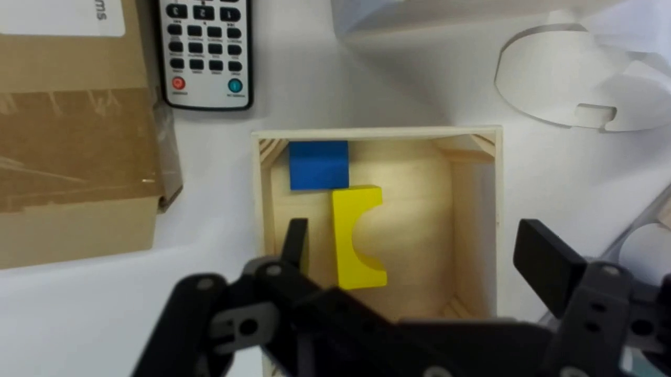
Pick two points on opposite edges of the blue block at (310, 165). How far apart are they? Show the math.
Real size ≈ 3.6 cm
Opposite edges: (289, 166), (348, 164)
Size in pixels = √((348 - 289)² + (166 - 164)²) = 59 px
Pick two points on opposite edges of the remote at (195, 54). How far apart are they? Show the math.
Real size ≈ 4.7 cm
Opposite edges: (160, 54), (249, 54)
Size in pixels = 249 - 160 = 89 px
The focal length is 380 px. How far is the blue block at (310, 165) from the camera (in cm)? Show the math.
Depth = focal length × real size / size in pixels = 380 × 3.6 / 59 = 23.2 cm
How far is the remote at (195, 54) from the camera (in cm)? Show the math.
Depth = focal length × real size / size in pixels = 380 × 4.7 / 89 = 20.1 cm
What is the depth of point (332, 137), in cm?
19.5
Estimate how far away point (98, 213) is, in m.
0.197
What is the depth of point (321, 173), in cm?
23.4
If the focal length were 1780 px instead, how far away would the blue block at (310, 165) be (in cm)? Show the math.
Depth = focal length × real size / size in pixels = 1780 × 3.6 / 59 = 108.6 cm
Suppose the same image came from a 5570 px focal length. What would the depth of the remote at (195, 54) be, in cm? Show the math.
Depth = focal length × real size / size in pixels = 5570 × 4.7 / 89 = 294.1 cm
